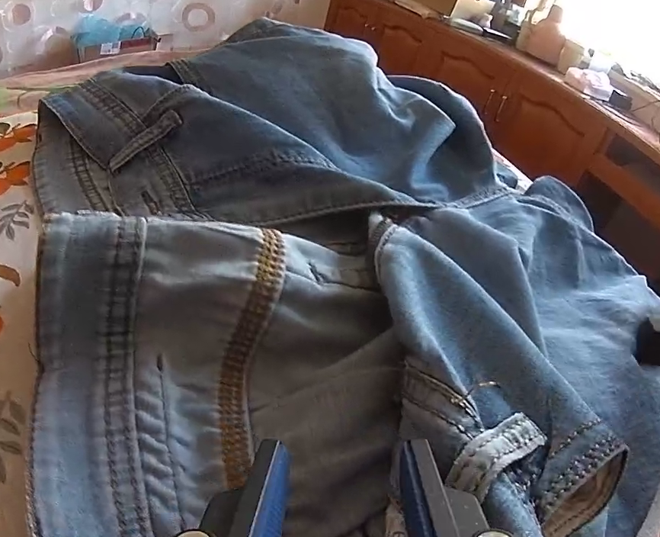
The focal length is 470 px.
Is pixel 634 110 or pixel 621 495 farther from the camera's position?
pixel 634 110

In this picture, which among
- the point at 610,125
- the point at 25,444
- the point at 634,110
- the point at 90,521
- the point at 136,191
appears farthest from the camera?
the point at 634,110

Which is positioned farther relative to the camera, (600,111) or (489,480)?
(600,111)

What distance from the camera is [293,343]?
177 mm

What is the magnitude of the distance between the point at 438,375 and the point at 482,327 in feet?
0.099

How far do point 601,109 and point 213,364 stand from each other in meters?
1.365

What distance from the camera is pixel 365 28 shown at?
186.0 centimetres

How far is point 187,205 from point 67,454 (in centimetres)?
14.4

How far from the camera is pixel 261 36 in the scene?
0.335 m

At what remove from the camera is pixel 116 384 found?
14.5cm

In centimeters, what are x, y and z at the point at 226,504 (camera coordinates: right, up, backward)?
(-2.2, -4.8, -8.6)

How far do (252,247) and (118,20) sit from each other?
6.381ft

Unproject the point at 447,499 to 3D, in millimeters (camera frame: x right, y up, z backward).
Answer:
(23, -45, -83)

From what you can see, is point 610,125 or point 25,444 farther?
point 610,125

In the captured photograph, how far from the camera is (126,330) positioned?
155 mm

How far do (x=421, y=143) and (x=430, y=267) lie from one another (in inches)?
5.96

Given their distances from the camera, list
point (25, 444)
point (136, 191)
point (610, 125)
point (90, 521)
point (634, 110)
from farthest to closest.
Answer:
1. point (634, 110)
2. point (610, 125)
3. point (136, 191)
4. point (25, 444)
5. point (90, 521)

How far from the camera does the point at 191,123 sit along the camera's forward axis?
25.5cm

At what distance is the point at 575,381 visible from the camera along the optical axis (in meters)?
0.186

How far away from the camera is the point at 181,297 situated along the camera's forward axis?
161 mm

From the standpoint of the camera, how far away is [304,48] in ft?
1.051

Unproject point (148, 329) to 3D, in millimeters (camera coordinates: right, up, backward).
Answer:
(-65, -20, -158)

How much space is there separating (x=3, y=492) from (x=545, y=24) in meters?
1.885
